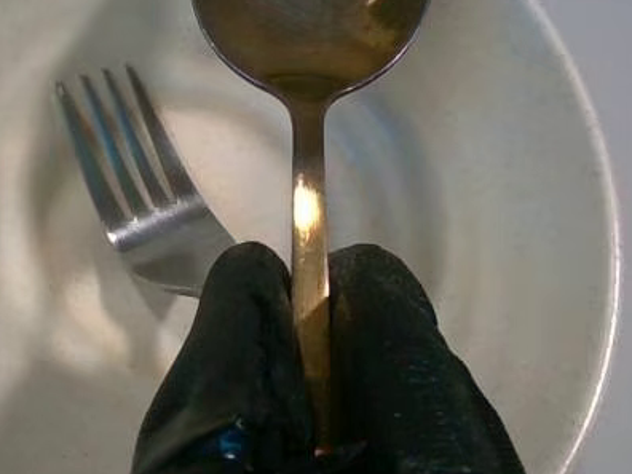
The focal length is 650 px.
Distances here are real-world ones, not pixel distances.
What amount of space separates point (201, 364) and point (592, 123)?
0.105 m

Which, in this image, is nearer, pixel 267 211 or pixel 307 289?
pixel 307 289

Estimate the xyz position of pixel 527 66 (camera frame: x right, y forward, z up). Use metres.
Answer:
(0.044, 0.140, 0.036)

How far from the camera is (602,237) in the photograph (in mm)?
133

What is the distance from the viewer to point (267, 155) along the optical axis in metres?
0.155

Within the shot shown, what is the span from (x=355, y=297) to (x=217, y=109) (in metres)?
0.084

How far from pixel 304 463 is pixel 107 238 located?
0.088 metres

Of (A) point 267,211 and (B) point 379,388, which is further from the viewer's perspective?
(A) point 267,211

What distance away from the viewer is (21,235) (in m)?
0.131

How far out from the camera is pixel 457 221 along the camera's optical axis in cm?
14.6

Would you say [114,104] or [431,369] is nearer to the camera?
[431,369]

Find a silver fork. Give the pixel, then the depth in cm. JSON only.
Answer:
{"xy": [126, 177], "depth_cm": 14.0}

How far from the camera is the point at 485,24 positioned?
141mm

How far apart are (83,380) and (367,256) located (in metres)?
0.068

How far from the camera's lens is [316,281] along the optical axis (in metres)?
0.093

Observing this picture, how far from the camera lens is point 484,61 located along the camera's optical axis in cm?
14.2

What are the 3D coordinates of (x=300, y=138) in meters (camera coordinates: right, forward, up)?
(-0.003, 0.109, 0.017)

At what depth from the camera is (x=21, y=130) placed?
0.427 ft
